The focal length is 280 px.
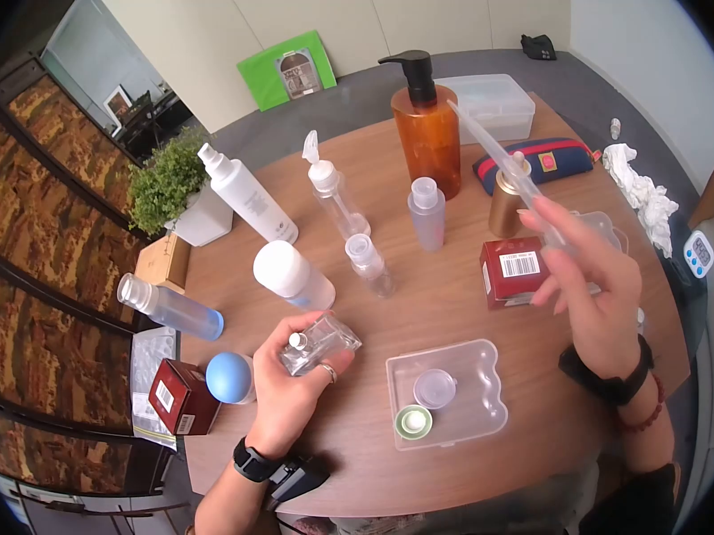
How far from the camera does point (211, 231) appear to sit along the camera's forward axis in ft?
1.406

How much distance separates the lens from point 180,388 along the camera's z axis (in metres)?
0.256

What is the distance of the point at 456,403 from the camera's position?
23.8 cm

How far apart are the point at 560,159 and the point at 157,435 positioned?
2.478 ft

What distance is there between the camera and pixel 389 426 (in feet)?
0.796

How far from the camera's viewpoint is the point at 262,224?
1.058 feet

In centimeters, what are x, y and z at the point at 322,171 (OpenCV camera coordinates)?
(-3.2, -9.0, 24.5)

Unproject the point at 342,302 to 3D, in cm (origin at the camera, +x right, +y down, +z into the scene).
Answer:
(-1.7, 4.1, 32.1)

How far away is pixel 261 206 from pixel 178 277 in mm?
249

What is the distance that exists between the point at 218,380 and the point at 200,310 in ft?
0.343

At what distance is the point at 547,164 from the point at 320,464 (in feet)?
1.468

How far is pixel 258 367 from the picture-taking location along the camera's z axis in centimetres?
23.9

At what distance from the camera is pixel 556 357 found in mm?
225

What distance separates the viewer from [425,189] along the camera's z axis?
0.235m

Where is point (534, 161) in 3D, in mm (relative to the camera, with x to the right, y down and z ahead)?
(233, -138, 284)

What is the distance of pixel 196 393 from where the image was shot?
30.7 centimetres
